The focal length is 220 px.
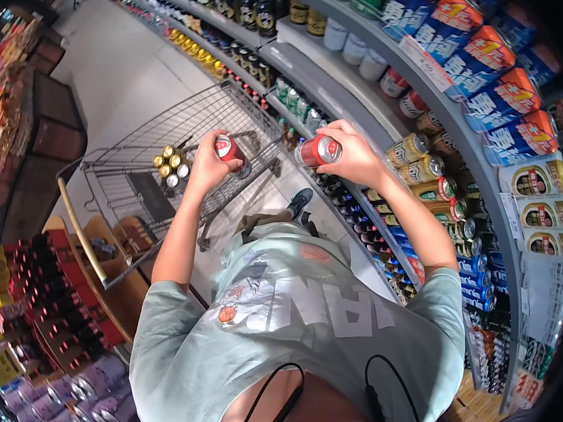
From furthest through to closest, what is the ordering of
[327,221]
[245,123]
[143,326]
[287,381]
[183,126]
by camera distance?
1. [327,221]
2. [245,123]
3. [183,126]
4. [143,326]
5. [287,381]

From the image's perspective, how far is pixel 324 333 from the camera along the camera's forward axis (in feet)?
0.750

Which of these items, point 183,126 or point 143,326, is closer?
point 143,326

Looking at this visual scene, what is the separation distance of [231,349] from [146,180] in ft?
2.962

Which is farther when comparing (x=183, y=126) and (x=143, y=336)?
(x=183, y=126)

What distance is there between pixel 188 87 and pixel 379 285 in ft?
6.870

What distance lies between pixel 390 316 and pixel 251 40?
0.869 meters

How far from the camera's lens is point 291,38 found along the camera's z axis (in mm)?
566

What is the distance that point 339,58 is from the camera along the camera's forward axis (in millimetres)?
520

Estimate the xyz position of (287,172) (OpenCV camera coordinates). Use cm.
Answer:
(3.9, -26.0, 148.3)

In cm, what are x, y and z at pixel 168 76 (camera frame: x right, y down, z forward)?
(-95.6, -120.7, 147.8)

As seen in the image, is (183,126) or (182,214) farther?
(183,126)

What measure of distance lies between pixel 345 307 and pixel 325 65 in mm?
662

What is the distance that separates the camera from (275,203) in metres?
1.495

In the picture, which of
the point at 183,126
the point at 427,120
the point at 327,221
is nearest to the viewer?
the point at 427,120

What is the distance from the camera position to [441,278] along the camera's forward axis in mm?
293

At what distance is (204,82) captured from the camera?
138.1 cm

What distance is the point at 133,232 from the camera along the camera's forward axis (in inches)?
46.80

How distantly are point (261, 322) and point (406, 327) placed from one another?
19.4cm

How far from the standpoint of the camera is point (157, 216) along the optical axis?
2.565 ft

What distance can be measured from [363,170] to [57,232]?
46.03 inches

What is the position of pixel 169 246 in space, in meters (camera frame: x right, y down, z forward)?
(-0.210, 0.066, 0.373)

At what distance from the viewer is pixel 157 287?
34.0 centimetres
